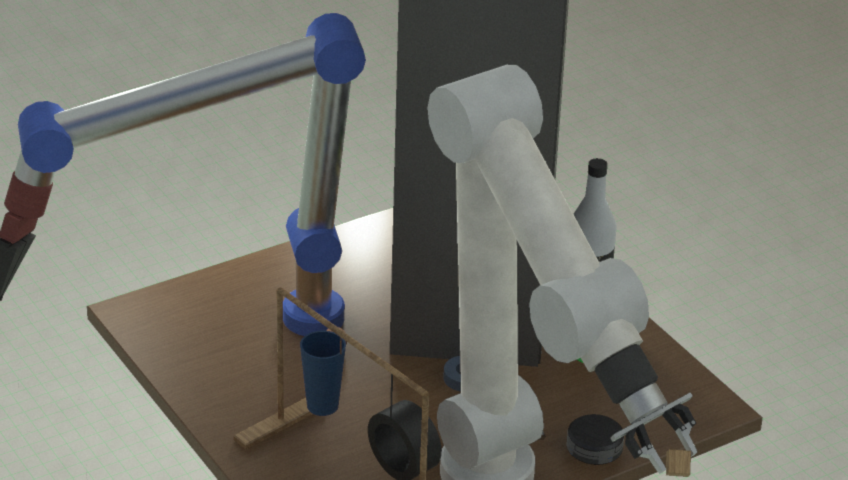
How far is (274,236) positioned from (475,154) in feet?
7.629

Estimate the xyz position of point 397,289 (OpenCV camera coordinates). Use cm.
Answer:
(-4.1, 7.7, 357.2)

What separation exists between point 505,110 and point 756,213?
252.2cm

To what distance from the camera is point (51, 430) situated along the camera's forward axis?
474.9 cm

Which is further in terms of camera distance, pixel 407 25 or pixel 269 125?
pixel 269 125

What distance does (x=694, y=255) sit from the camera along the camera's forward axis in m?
5.332

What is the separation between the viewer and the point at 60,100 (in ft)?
19.060

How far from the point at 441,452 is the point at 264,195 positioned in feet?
7.487

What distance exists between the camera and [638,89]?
5936 mm

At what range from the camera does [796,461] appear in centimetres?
473.7

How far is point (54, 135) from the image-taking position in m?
3.394

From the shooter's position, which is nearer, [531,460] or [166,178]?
[531,460]

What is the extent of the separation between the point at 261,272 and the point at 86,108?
526 millimetres

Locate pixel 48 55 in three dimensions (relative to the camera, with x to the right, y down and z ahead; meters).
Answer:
(-0.980, -0.482, 5.990)

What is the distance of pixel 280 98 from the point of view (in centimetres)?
584.8

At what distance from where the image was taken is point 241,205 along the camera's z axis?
17.869 feet

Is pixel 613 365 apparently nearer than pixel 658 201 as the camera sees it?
Yes

